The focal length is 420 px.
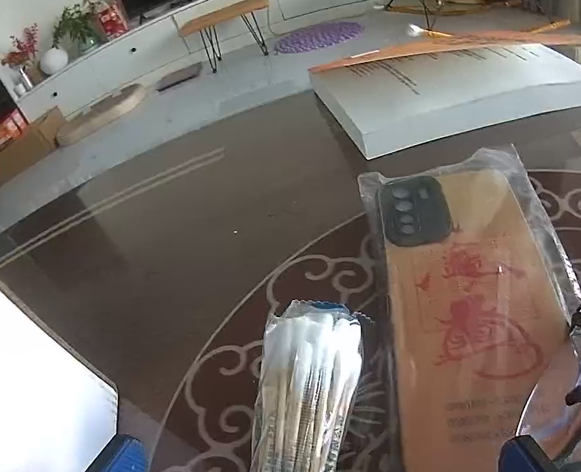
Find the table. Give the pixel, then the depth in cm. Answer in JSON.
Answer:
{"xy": [140, 269], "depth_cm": 26.9}

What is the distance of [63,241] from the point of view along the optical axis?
340mm

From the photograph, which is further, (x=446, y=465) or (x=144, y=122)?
(x=144, y=122)

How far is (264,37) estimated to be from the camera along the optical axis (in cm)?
240.2

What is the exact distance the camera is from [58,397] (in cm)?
14.6

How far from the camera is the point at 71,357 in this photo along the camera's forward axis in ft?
0.541

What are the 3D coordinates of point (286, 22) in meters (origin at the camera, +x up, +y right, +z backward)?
(1.335, -0.044, -2.374)

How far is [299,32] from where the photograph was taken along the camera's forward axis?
91.52 inches

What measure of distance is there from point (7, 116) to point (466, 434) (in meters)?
3.073

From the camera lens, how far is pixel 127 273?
271mm

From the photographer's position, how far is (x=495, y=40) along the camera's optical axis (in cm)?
31.9

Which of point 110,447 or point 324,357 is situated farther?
point 324,357

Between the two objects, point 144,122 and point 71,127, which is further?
point 71,127

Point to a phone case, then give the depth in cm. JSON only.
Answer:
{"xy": [468, 337], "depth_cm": 15.3}

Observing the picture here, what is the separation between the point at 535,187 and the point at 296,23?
2524mm

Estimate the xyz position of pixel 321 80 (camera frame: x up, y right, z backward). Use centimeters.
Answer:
(13.3, 2.4, -34.1)

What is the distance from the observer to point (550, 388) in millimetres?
127

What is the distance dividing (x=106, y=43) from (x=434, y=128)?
266.2 cm

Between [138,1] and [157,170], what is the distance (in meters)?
2.581
